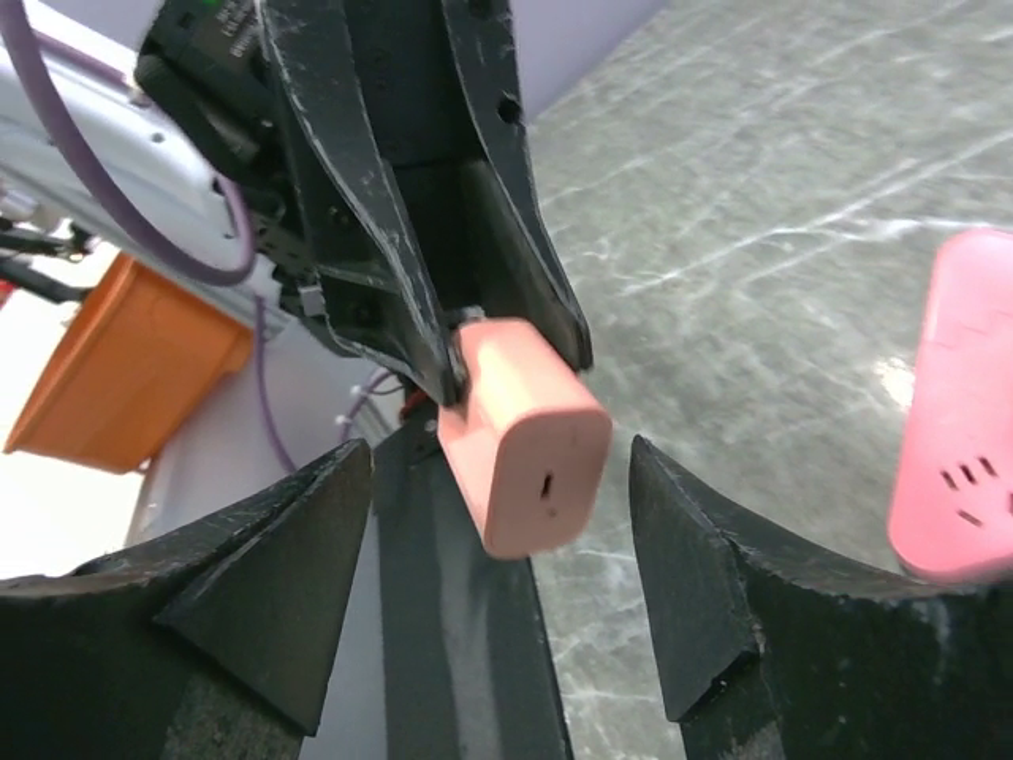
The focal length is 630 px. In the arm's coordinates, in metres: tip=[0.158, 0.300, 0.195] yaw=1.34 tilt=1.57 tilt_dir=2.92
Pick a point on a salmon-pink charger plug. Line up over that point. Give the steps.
Salmon-pink charger plug: at (526, 442)
Going straight down, the gripper lands at: (496, 453)
Offset right in the image ≈ 0.018 m
Offset up in the image ≈ -0.009 m
Image right, in the arm's axes = (cos(yaw), sin(yaw)) = (cos(1.34), sin(1.34)) = (0.229, 0.973)
Image up, in the arm's axes = (-sin(yaw), cos(yaw)) = (-0.973, 0.229)
Move = offset right * image right + offset up * image up = 0.018 * (0.229, 0.973) + (-0.009) * (-0.973, 0.229) = (0.013, 0.015) m
Goal = tip + move = (0.158, 0.300) + (0.013, 0.015) = (0.171, 0.315) m
Length of the move = sqrt(0.013^2 + 0.015^2) = 0.01985 m
Lined up to begin with (within 0.02 m)? 0.01985 < 0.02, so yes
